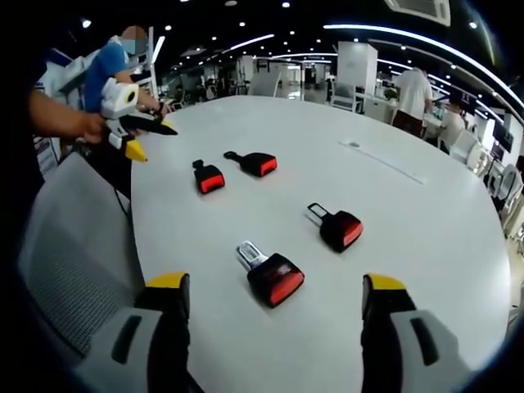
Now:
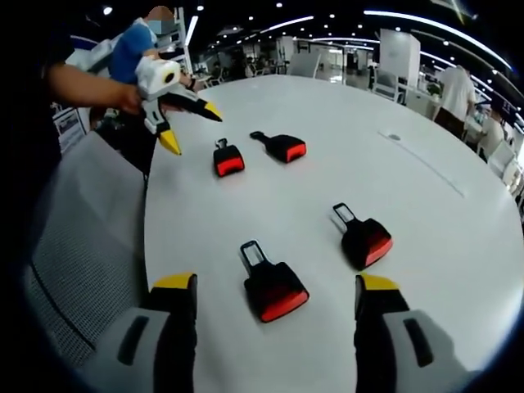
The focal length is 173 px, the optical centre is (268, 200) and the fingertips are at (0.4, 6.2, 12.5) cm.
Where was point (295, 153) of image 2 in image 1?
[267, 167]
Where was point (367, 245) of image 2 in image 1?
[341, 231]
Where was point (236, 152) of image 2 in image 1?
[215, 171]
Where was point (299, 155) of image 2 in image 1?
[271, 169]
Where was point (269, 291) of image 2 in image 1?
[271, 276]
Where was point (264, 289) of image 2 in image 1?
[265, 278]
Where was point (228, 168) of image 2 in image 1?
[211, 185]
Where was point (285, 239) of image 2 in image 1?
[271, 237]
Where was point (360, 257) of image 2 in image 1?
[337, 241]
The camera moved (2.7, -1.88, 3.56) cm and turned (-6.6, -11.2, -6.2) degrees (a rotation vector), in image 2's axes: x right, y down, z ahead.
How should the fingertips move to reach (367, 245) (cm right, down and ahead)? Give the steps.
In image 1: (341, 231)
Lens distortion: too large to triangulate
Depth ≈ 15.0 cm
Right of the camera ≈ 9.9 cm
Down from the camera ≈ 4.5 cm
From the fingertips = (right, down, depth) - fingertips = (9.9, 4.5, 15.0) - (0.4, 6.2, 12.5) = (9.5, -1.7, 2.5) cm
If I closed now, would that point be between the fingertips? no
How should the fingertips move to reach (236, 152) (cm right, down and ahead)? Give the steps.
In image 1: (215, 171)
Lens distortion: small
With the camera's turn undone = (215, 171) rotated by (6.6, 11.2, 6.2) degrees = (254, 148)
Shift in x = 254 - 236 = 18 px
Pixels from centre = 254 - 268 = -14 px
Depth = (focal length · move right - pixels from centre · move ahead) / shift = (173 · 2.7 - (-14) · 3.56) / 18 = (467.1 - (-49.84)) / 18 = 516.94 / 18 = 28.7 cm
Right of the camera ≈ -5.6 cm
Down from the camera ≈ -8.2 cm
From the fingertips = (right, down, depth) - fingertips = (-5.6, -8.2, 28.7) - (0.4, 6.2, 12.5) = (-6.0, -14.4, 16.2) cm
If I closed now, would that point be between the fingertips? no
